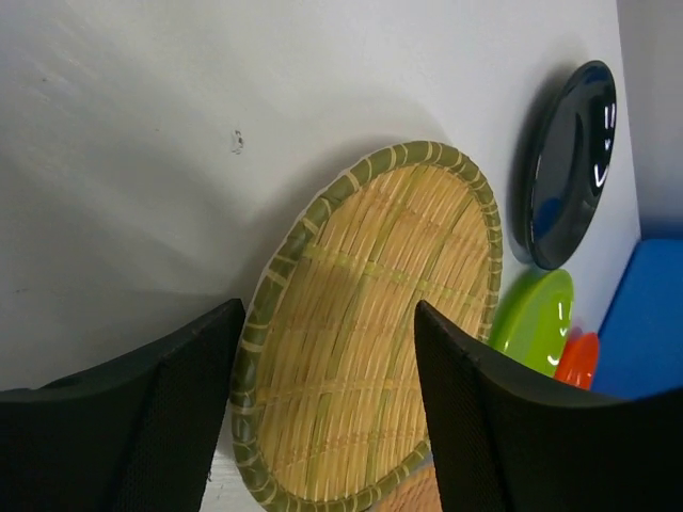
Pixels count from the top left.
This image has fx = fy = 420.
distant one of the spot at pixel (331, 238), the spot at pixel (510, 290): the spot at pixel (510, 290)
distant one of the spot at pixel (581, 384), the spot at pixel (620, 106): the spot at pixel (581, 384)
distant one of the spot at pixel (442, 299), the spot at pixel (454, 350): the spot at pixel (442, 299)
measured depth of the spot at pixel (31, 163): 0.10 m
